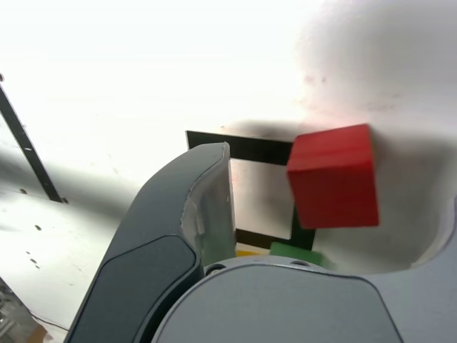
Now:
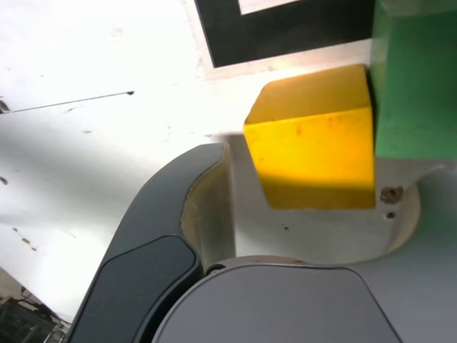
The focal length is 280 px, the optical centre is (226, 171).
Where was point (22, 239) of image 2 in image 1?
[30, 259]
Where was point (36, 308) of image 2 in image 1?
out of view
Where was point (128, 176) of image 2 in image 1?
hidden
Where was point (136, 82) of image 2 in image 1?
hidden
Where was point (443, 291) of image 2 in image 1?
out of view
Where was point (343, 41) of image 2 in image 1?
[259, 246]
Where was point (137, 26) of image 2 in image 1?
hidden
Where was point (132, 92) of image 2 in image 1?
hidden
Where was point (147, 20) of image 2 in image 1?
hidden
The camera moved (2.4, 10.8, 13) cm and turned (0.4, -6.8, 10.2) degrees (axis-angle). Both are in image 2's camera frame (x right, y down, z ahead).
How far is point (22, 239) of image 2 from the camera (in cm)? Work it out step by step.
In image 1: (30, 259)
Lens distortion: small
Corrected for the turn = (30, 259) rotated by (-0.4, 6.8, -10.2) degrees = (92, 283)
Disparity in x = 92 - 22 = 70 px
Pixels from centre = 92 - 226 = -134 px
Depth = (focal length * move right - pixels from centre * move ahead) / disparity = (280 * 2.4 - (-134) * 13) / 70 = (672 - (-1742)) / 70 = 2414 / 70 = 34.5 cm
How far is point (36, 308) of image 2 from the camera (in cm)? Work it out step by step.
In image 1: out of view, so can't triangulate
Depth ~ 226.8 cm
